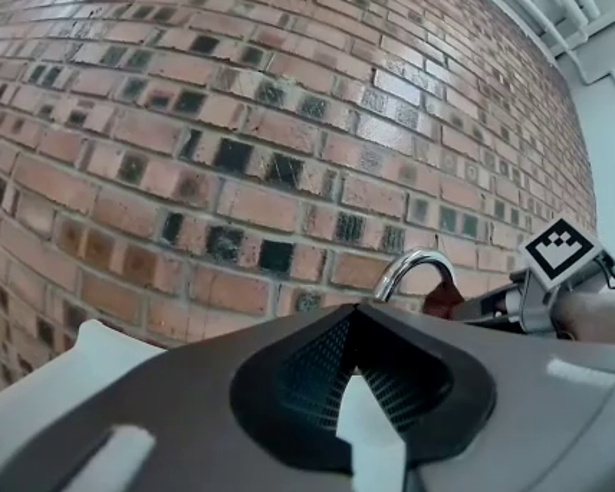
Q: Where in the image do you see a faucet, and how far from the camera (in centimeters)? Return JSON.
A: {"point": [405, 265], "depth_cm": 24}
